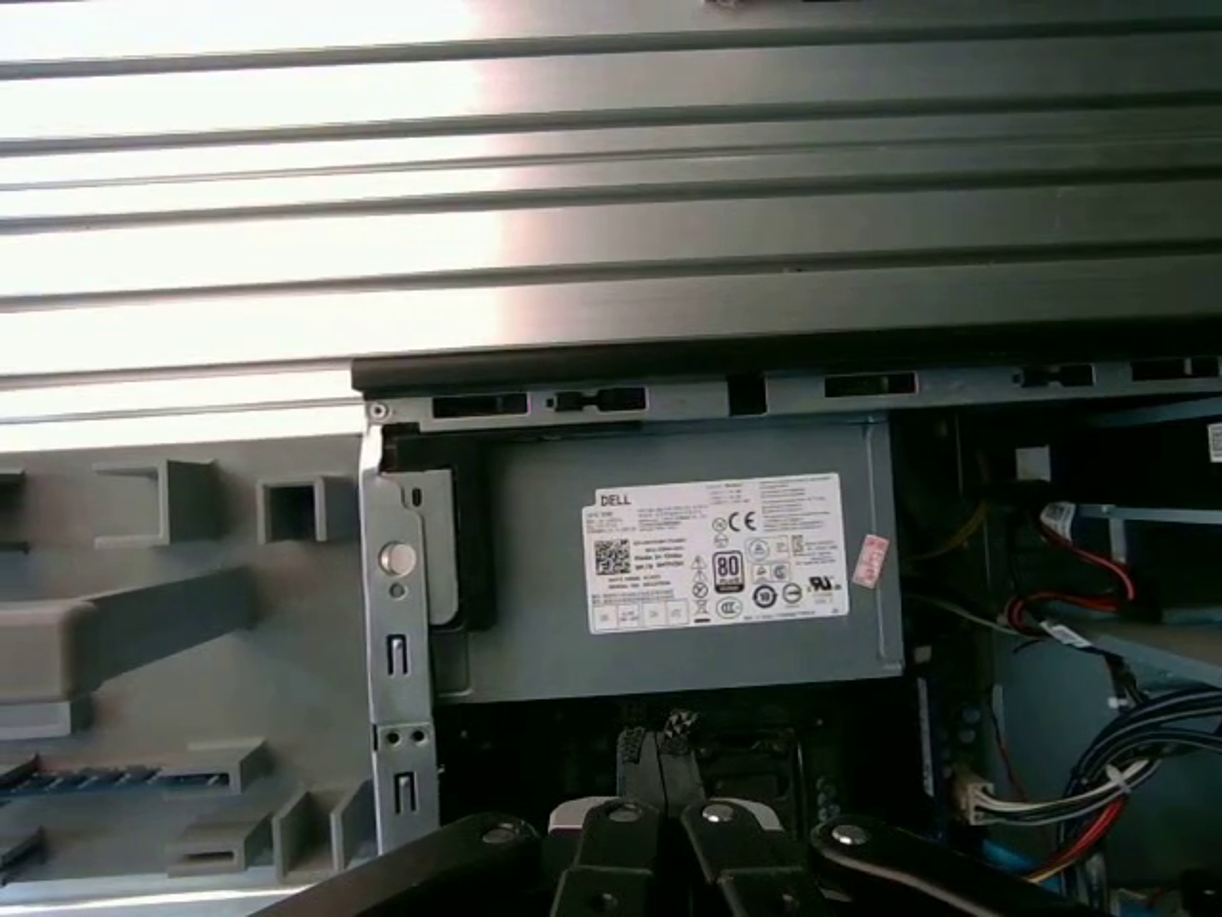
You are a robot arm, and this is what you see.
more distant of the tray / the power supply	tray
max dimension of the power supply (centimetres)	11
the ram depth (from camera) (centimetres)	36
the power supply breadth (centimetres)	8
